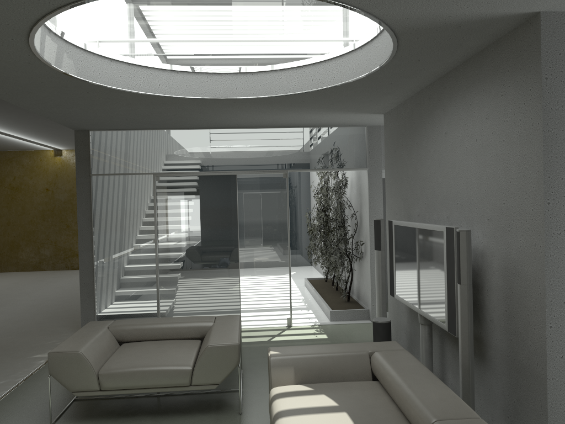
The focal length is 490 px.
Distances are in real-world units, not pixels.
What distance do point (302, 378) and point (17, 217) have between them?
12325 mm

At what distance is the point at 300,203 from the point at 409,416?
33.5 feet

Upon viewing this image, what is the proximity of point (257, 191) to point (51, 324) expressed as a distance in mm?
3613

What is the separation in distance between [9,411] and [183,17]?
3468mm

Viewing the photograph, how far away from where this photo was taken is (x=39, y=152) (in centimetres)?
1330

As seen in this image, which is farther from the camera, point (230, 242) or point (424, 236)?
point (230, 242)

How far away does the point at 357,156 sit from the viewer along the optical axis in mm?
6700

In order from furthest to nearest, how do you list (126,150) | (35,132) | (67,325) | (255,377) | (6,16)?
(35,132) → (67,325) → (126,150) → (255,377) → (6,16)

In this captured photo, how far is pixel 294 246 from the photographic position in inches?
504

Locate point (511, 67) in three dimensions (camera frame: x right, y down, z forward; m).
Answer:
(1.43, -0.90, 3.05)

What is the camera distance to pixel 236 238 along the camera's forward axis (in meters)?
6.56

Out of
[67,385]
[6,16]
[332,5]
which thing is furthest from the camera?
[67,385]

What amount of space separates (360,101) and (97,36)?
260 cm

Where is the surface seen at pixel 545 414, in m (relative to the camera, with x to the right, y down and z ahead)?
(1.50, 1.16, 2.79)

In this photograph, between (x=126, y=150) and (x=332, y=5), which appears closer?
(x=332, y=5)

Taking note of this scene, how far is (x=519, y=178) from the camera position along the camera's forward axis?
299 centimetres

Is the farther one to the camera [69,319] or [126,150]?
[69,319]

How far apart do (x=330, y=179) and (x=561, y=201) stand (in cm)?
704

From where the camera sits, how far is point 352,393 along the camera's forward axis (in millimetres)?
3155

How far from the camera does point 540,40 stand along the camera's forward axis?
8.98ft

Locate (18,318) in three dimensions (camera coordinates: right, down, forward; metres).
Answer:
(-4.10, 1.65, 7.59)

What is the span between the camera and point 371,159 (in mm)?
6714

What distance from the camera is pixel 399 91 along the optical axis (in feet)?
15.3
